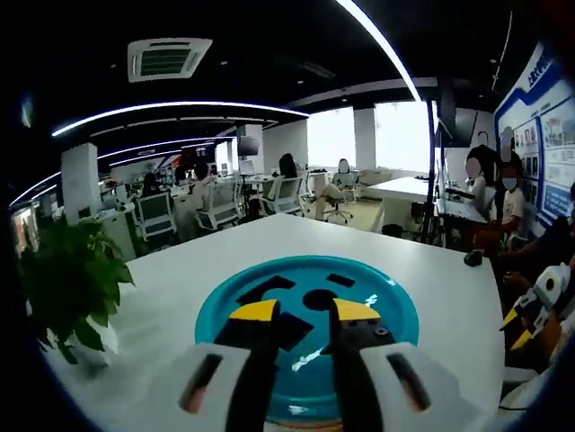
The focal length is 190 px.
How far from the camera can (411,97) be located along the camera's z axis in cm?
323.9

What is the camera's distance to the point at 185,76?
165.8 centimetres

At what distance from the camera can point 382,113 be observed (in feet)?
12.912

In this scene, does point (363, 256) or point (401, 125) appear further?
point (401, 125)

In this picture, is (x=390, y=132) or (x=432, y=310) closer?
(x=432, y=310)

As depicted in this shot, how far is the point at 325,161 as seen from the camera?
5.228m

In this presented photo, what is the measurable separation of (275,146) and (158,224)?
500.1 cm

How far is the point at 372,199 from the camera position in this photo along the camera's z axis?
473.3cm

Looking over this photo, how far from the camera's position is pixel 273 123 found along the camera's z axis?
5940 mm

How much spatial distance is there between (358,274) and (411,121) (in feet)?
15.896

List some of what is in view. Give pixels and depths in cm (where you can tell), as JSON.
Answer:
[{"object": "teal lid", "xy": [395, 306], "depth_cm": 14.3}, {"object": "potted green plant", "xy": [72, 278]}, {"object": "table", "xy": [463, 211], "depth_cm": 70.5}]

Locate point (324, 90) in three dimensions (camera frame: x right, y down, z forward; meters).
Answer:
(0.561, -2.958, 3.628)

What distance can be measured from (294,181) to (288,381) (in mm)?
2417

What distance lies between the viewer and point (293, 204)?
2.625m

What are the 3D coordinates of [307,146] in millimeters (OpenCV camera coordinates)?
(218, -2189, 5448)

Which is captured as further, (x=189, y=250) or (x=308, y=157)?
(x=308, y=157)

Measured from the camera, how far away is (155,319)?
1.047 feet

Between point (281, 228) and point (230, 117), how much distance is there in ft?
17.223
